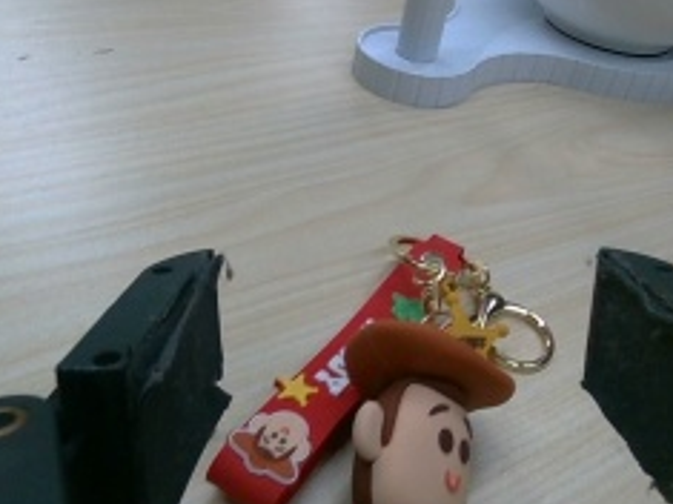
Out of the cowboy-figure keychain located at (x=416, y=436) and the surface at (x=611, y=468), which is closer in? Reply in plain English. Of the cowboy-figure keychain located at (x=416, y=436) and the surface at (x=611, y=468), the lower depth value goes to the cowboy-figure keychain located at (x=416, y=436).
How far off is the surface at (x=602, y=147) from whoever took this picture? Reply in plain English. The surface at (x=602, y=147) appears at a camera distance of 274 millimetres.
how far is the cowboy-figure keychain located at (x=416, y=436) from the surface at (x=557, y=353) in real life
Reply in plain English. The distance from the surface at (x=557, y=353) to the cowboy-figure keychain located at (x=416, y=436) is 74 millimetres.
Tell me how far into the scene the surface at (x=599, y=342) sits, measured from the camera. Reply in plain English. The depth of the surface at (x=599, y=342) is 93 millimetres.
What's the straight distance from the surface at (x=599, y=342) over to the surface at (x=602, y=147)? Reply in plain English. The 3D distance between the surface at (x=599, y=342) and the surface at (x=602, y=147) comes to 207 millimetres.
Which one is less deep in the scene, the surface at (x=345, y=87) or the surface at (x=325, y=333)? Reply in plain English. In the depth comparison of the surface at (x=345, y=87) and the surface at (x=325, y=333), the closer one is the surface at (x=325, y=333).
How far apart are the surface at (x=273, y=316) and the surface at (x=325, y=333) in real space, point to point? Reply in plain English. As the crow flies, the surface at (x=273, y=316) to the surface at (x=325, y=333) is 15 millimetres.
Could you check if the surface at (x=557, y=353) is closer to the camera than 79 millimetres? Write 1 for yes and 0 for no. 0
